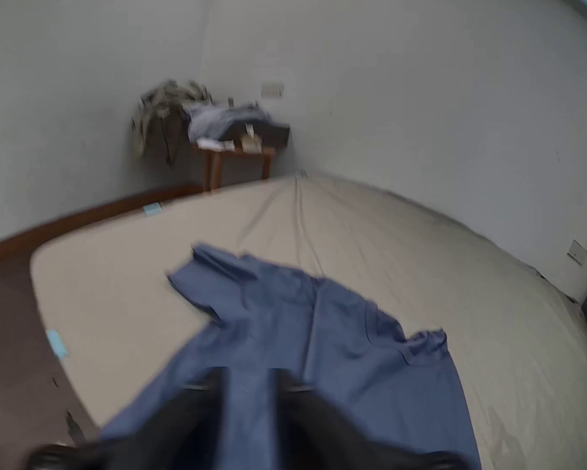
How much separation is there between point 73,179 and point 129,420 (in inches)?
71.33

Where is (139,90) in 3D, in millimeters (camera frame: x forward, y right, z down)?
(1374, -1064, -1109)

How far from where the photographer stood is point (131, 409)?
16.2 centimetres

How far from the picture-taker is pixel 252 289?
0.361 metres

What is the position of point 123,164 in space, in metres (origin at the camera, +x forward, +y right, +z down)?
(1.497, -1.234, -0.571)

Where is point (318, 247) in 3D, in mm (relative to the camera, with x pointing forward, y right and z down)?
(575, 58, 29)

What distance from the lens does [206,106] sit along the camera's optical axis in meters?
1.175

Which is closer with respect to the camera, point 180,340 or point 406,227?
point 180,340

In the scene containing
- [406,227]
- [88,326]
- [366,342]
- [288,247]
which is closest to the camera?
[88,326]

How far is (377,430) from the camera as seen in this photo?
212 mm

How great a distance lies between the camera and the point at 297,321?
33.6 cm

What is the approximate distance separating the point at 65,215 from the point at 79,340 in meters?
1.682

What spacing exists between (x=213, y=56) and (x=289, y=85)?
813 mm

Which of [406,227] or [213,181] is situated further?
[213,181]

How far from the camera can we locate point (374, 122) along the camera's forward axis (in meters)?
1.295

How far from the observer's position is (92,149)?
1.252 m

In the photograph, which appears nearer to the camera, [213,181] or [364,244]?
[364,244]

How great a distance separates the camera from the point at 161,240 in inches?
18.30

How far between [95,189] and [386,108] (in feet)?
6.510

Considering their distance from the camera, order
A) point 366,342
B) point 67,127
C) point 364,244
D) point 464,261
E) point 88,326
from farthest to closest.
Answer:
point 67,127
point 464,261
point 364,244
point 366,342
point 88,326

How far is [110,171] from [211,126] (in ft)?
3.244

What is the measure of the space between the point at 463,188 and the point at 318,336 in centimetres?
128.4

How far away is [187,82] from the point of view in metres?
1.544
